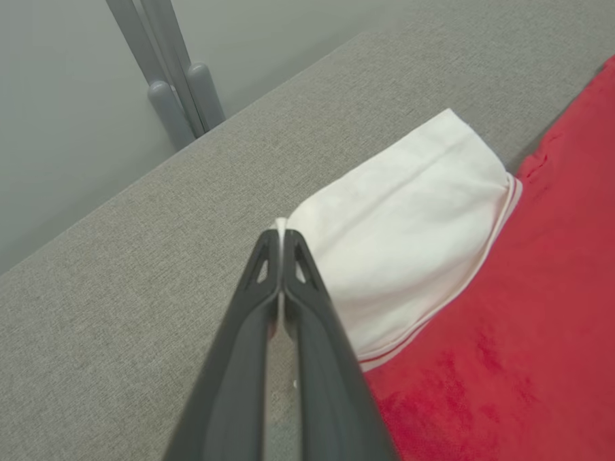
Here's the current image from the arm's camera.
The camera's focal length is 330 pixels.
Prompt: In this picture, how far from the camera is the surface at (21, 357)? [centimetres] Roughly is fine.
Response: 20 cm, roughly.

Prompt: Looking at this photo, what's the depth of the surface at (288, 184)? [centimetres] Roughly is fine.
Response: Its depth is about 26 cm.

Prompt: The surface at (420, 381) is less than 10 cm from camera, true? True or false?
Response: false

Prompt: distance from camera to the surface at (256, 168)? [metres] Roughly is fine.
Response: Depth: 0.27 m.

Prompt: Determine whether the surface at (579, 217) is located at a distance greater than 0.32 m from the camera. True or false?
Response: false

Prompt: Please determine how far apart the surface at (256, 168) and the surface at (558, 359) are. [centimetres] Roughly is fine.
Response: 24 cm

